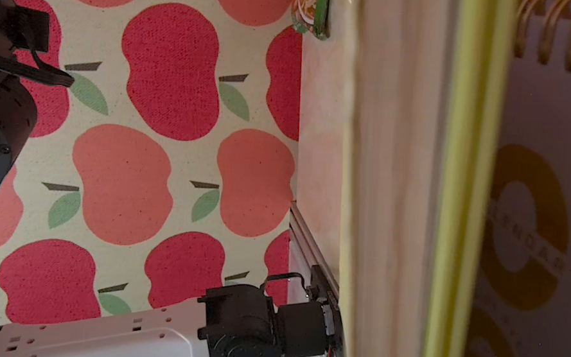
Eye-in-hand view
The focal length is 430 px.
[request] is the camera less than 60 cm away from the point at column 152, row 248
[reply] no
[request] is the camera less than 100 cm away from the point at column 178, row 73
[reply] yes
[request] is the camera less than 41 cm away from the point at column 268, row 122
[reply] no
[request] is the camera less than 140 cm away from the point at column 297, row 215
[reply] yes
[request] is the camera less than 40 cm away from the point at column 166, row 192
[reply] no
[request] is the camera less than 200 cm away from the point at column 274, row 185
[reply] yes
